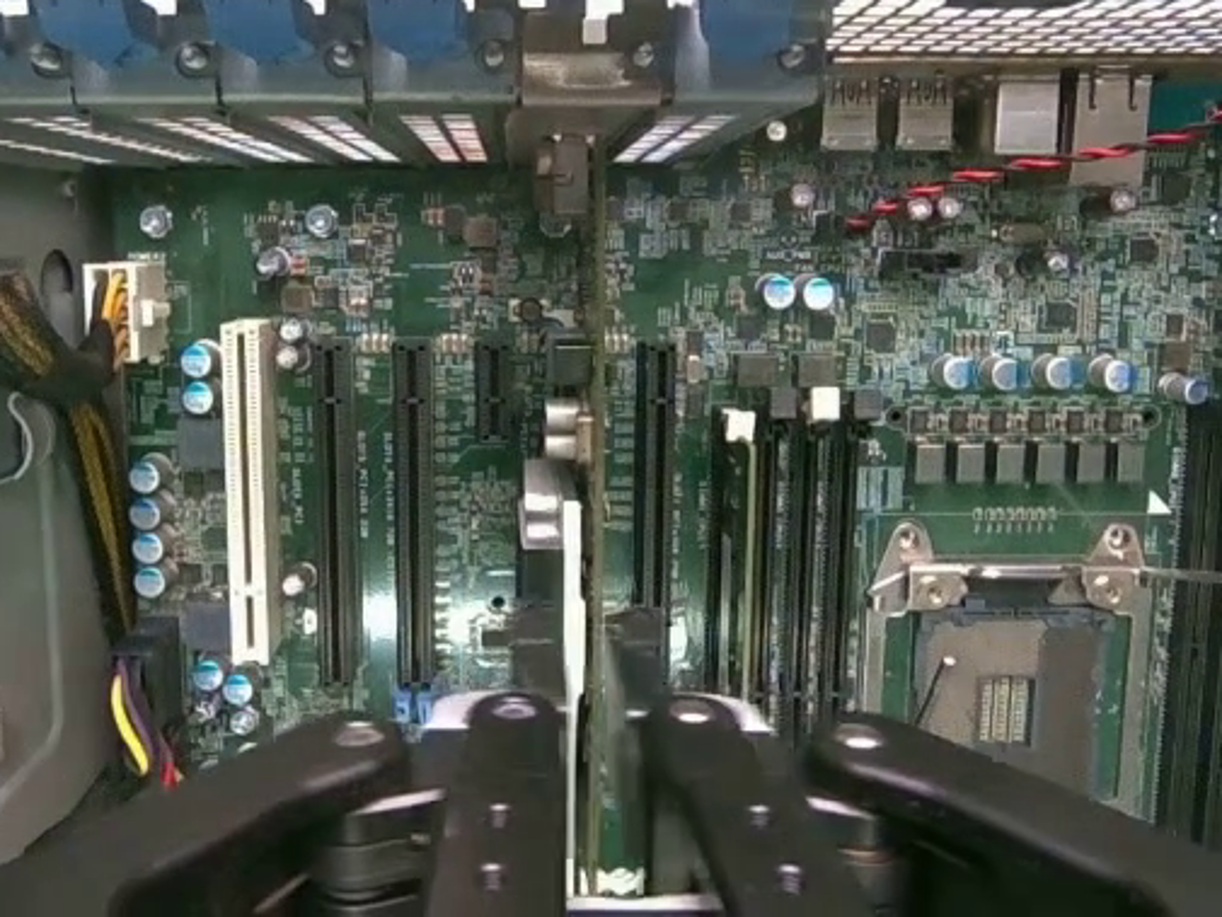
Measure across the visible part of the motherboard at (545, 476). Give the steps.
Actual span ≈ 27.3 cm
Opposite edges: (134, 487), (1188, 460)
Apparent span = sqrt((1188 - 134)^2 + (487 - 460)^2) = 1054 px
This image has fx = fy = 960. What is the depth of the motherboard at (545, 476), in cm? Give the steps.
Depth = focal length * actual span / apparent span = 960 * 27.3 / 1054 = 24.9 cm
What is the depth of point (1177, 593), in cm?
25.1
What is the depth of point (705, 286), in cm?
24.3
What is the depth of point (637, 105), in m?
0.133
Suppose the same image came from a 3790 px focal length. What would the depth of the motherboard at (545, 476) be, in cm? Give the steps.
Depth = focal length * actual span / apparent span = 3790 * 27.3 / 1054 = 98.2 cm
